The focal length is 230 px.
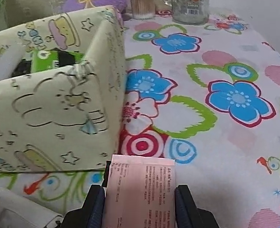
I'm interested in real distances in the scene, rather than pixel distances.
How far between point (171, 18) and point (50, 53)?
36.1cm

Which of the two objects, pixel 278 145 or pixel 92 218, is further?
pixel 278 145

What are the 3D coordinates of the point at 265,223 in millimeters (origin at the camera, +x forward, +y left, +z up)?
(131, -92, -77)

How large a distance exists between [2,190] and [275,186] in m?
0.208

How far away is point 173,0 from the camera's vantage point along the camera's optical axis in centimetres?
42.8

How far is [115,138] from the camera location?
176 millimetres

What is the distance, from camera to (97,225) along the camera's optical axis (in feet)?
0.316

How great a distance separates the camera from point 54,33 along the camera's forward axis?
0.247 metres

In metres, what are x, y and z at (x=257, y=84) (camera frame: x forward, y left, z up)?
(0.260, -0.150, 0.040)

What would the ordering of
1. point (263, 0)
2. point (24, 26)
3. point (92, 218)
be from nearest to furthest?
point (92, 218) → point (24, 26) → point (263, 0)

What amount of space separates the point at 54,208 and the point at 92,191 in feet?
0.254

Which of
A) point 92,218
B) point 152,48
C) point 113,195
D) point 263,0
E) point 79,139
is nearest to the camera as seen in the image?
point 92,218

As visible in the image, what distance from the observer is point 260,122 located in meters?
0.209

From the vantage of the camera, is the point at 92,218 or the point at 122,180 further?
the point at 122,180

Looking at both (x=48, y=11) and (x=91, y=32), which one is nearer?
(x=91, y=32)

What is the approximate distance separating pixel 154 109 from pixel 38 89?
0.137m

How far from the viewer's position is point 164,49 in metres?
0.353

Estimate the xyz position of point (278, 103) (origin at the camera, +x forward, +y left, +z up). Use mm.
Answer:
(229, -161, 15)

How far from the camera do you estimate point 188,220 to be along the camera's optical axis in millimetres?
85

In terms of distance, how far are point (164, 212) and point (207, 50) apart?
29.1cm

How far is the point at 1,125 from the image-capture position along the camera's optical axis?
14.0cm

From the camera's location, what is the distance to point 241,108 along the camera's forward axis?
228mm

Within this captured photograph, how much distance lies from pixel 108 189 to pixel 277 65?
315mm
